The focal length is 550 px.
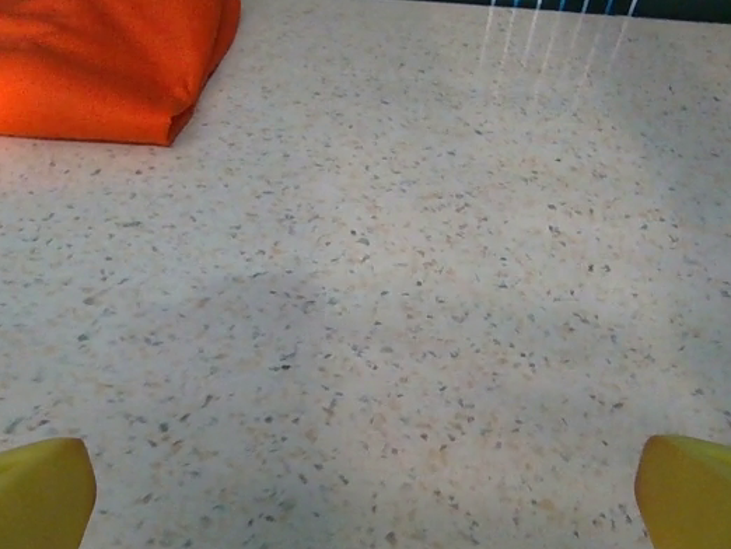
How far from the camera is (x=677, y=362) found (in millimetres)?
196

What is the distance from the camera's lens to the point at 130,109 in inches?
10.44

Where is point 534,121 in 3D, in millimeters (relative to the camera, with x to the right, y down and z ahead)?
(94, -86, 305)

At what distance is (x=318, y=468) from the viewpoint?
165 mm

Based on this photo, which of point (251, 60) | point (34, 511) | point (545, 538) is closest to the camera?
point (34, 511)

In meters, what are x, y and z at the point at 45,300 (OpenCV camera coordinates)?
(-0.122, 0.010, 0.205)

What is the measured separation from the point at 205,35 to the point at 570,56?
0.237 metres

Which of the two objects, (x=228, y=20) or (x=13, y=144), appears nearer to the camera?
(x=13, y=144)

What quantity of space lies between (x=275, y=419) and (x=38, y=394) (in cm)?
7.9

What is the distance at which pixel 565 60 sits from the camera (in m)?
0.359

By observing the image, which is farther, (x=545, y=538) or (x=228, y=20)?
(x=228, y=20)

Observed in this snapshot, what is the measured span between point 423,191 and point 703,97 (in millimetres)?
204

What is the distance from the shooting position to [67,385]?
181mm

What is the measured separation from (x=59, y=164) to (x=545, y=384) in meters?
0.243

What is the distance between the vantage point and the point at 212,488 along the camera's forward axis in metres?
0.160

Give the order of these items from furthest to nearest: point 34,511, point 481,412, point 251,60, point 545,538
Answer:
point 251,60 > point 481,412 > point 545,538 > point 34,511

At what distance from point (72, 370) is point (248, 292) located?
6.7 centimetres

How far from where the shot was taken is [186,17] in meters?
0.324

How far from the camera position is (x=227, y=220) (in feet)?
0.788

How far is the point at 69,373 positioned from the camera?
18.4 centimetres

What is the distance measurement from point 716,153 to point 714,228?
67 millimetres

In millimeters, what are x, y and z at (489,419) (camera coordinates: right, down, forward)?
(40, 47, 178)

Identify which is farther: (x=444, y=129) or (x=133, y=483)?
(x=444, y=129)
